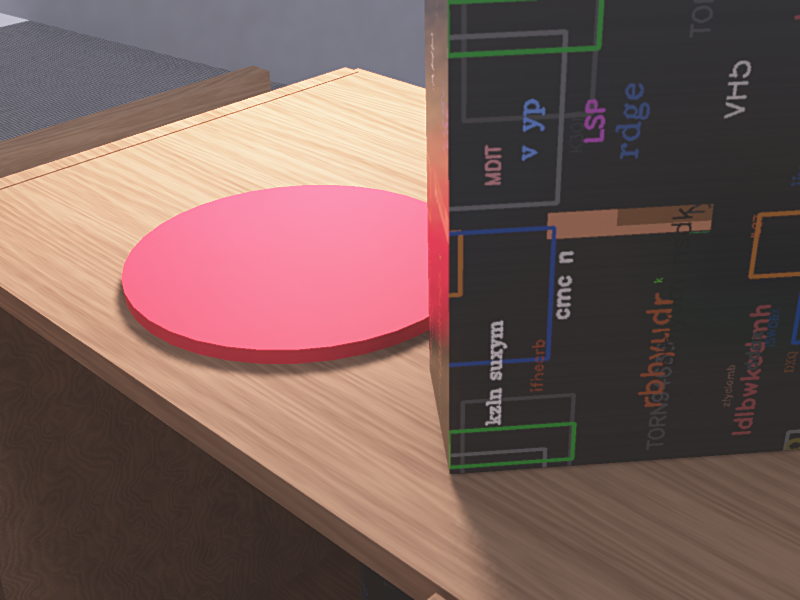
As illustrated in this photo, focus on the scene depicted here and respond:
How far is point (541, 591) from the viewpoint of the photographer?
0.20 meters

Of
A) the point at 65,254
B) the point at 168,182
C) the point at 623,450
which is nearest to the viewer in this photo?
the point at 623,450

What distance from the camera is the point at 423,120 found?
405 mm

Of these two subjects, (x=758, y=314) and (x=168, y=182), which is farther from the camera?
(x=168, y=182)

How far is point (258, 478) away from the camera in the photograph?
235 millimetres

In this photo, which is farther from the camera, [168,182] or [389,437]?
[168,182]

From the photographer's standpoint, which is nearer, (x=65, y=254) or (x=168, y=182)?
(x=65, y=254)

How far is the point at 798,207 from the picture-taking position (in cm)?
20.2

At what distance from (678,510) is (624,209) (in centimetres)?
6.1

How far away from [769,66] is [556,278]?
5.2 cm

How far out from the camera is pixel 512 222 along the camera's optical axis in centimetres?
19.9

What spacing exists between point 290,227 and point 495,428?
0.12 m

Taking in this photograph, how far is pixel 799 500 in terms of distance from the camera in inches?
8.56

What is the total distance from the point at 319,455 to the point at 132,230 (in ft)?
0.42

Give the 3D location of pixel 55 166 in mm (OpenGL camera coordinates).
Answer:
(-116, 45, -374)

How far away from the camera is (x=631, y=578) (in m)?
0.20

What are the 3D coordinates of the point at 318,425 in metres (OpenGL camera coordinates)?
(-0.018, -0.027, -0.243)

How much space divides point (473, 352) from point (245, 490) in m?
0.30

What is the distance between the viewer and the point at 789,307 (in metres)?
0.21

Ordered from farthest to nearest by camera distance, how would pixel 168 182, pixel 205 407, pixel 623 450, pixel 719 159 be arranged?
pixel 168 182, pixel 205 407, pixel 623 450, pixel 719 159

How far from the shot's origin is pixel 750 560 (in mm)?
203

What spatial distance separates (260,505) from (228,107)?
0.605ft

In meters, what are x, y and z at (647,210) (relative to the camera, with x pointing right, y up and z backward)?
(0.044, 0.016, -0.200)
